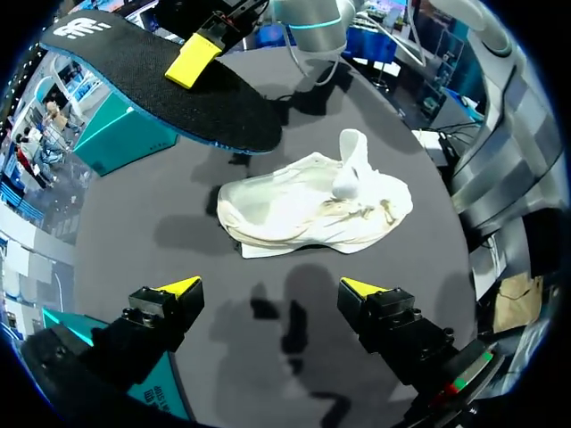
[request] Could you estimate how far the spot at [390, 102] is from the camera, in mm? Tell me briefly.
[reply] Roughly 1586 millimetres.
[request] Could you estimate how far the spot at [336, 249] is from the camera, in mm? Tell me briefly.
[reply] Roughly 266 millimetres.
[request] Could you estimate how far the spot at [368, 196] is from the camera, in mm? Tell me briefly.
[reply] Roughly 201 millimetres.
[request] Could you estimate how far the spot at [425, 213] is from the camera, in mm? Tell me briefly.
[reply] Roughly 286 millimetres.
[request] Could you estimate how far the spot at [276, 251] is from the camera, in mm? Tell me briefly.
[reply] Roughly 270 millimetres.
[request] Could you estimate how far the spot at [330, 357] is from the camera, in mm? Tell me briefly.
[reply] Roughly 209 millimetres.
[request] What's the distance from my viewpoint to the spot at [293, 74], in mm? Tell me briefly.
[reply] Approximately 490 millimetres.
[request] Give an estimate of the distance between the spot at [330, 357] and the spot at [368, 196]. Answer in mm. Tell me briefly.
[reply] approx 231 millimetres
